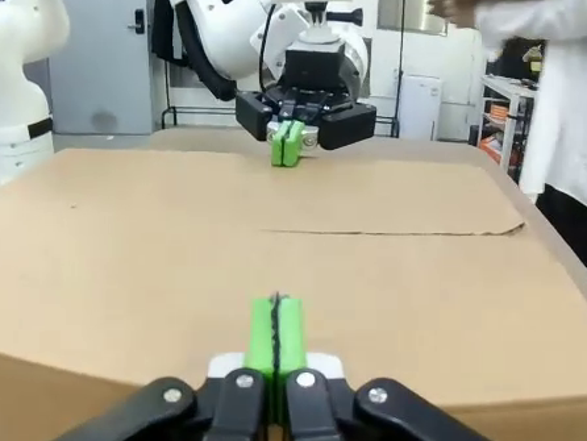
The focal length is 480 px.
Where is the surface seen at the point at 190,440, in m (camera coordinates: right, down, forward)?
(-0.023, 0.052, 0.100)

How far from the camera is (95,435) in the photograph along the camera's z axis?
0.09 metres

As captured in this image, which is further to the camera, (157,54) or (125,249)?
(157,54)

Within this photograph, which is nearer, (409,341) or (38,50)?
(409,341)

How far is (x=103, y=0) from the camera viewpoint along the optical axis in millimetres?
3347

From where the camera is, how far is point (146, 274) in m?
0.20

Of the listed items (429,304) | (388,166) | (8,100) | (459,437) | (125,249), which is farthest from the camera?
(8,100)

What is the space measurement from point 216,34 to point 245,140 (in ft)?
0.83

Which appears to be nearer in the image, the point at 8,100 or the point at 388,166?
the point at 388,166

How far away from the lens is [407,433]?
9.1 centimetres

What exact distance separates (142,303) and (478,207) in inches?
8.09

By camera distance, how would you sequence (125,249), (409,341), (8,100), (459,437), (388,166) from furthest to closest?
(8,100)
(388,166)
(125,249)
(409,341)
(459,437)

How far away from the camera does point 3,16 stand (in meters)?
0.53

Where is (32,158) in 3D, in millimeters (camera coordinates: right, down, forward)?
(-413, -95, 660)

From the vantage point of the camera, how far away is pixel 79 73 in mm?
3618

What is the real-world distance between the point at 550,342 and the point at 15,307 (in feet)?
0.71

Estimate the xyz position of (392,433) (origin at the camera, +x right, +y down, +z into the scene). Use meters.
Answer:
(0.022, 0.047, 0.094)

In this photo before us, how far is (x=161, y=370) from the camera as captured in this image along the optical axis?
14.8 centimetres

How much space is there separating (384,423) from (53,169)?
1.023 feet

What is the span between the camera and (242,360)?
12.2cm

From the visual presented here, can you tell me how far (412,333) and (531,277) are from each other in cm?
8.0

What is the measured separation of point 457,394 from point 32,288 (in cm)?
17.5

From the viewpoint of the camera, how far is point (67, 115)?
3793 millimetres
